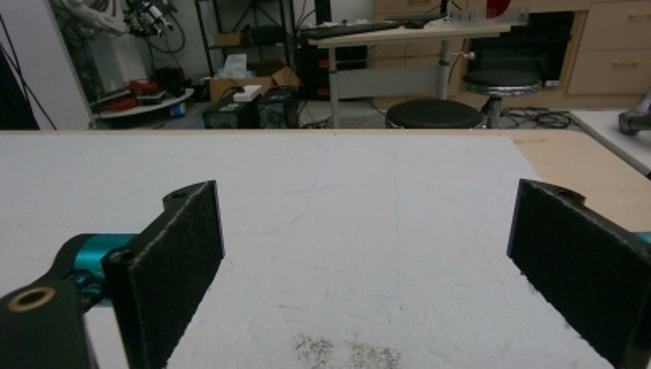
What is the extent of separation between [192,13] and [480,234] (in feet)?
11.141

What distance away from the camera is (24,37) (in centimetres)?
190.7

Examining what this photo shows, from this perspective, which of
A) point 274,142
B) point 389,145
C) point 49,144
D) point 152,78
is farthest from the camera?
point 152,78

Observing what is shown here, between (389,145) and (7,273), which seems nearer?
(7,273)

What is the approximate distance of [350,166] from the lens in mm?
341

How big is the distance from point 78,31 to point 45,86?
59.6cm

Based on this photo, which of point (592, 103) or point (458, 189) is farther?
point (592, 103)

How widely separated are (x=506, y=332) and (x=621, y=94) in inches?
113.76

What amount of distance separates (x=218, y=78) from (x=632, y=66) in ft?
9.072

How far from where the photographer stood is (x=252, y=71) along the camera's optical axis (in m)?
2.713

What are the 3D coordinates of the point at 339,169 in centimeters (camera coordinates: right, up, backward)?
(1.3, 1.4, -33.7)

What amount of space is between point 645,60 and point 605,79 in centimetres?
21.9

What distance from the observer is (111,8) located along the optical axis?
246.4 centimetres

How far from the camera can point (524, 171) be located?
1.016 feet

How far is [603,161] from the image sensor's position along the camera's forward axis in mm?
357

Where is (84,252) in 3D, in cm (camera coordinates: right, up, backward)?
(-4.8, -1.3, -7.0)

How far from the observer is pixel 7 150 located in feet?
1.479

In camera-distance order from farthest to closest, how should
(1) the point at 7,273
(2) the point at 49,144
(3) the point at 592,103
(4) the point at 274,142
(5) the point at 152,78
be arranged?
(5) the point at 152,78 → (3) the point at 592,103 → (2) the point at 49,144 → (4) the point at 274,142 → (1) the point at 7,273

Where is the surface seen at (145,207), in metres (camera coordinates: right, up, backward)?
(-0.153, -0.019, -0.298)

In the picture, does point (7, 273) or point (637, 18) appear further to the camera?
point (637, 18)

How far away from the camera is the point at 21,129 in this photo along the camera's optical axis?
121.8cm

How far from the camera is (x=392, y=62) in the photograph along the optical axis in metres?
2.513

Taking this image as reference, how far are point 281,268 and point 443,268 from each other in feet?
0.327
